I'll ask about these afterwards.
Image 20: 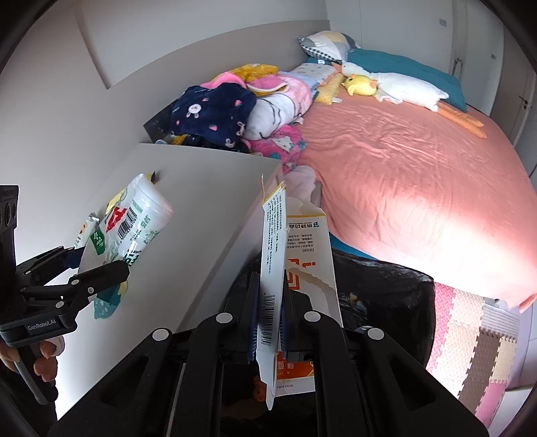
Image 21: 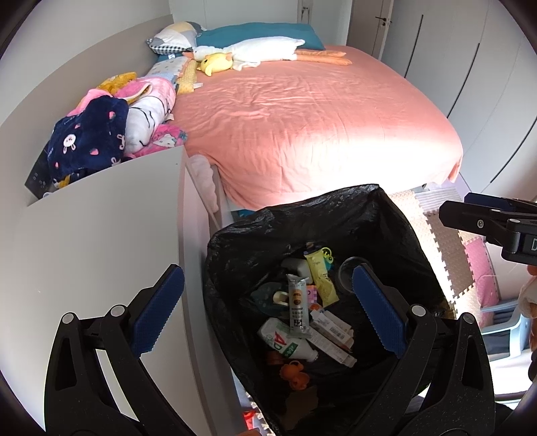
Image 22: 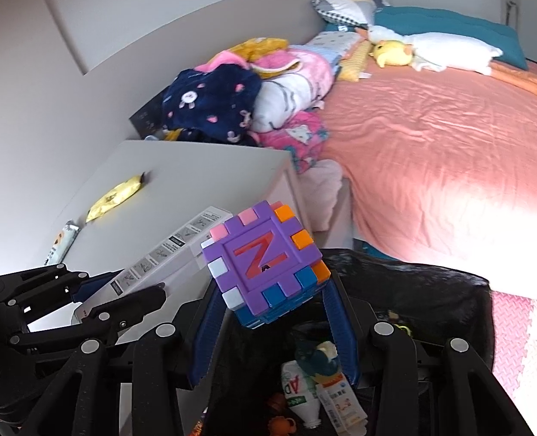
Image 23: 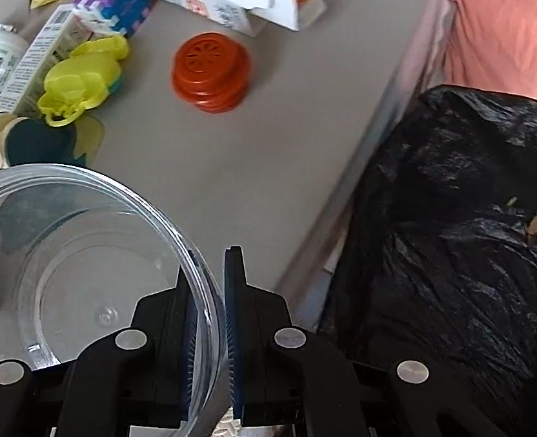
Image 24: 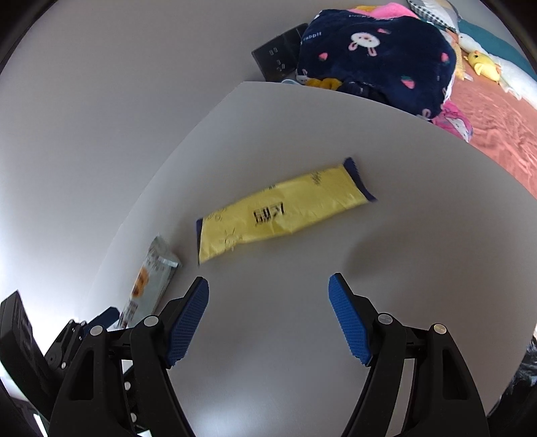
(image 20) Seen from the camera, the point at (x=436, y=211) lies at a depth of 22.0 in.
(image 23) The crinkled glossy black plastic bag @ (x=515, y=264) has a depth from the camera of 16.8 in.
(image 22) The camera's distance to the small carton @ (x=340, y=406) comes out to 14.2 in.
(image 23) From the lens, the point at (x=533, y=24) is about 21.1 in away.
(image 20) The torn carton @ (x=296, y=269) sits 5.4 in from the camera.
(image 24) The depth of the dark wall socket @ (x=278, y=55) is 11.4 in.
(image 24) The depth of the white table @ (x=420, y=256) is 4.4 in.
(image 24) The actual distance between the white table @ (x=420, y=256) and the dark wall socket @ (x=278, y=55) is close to 15.5 in.
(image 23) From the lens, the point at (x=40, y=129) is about 8.0 in away.
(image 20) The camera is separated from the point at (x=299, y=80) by 30.3 in.
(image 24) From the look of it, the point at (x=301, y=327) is 5.1 in from the camera.
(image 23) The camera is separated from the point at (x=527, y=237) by 16.7 in.
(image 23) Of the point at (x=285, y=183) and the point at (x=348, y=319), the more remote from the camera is the point at (x=348, y=319).
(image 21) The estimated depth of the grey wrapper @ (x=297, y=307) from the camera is 15.1 in.
